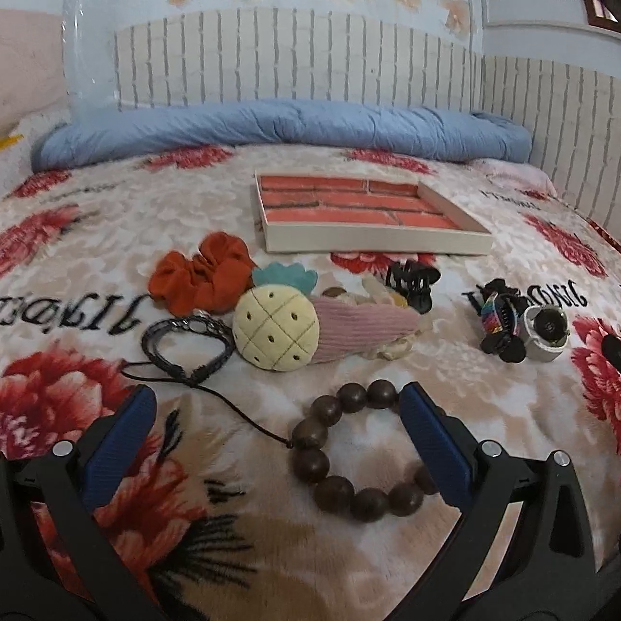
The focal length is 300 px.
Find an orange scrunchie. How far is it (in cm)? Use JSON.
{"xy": [210, 283], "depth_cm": 23.8}
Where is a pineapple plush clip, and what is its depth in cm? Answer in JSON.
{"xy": [282, 328], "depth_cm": 18.0}
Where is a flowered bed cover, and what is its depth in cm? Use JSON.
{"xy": [22, 328], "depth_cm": 21.0}
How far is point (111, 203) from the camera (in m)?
0.458
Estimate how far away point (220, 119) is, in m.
0.780
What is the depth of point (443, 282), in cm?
29.1
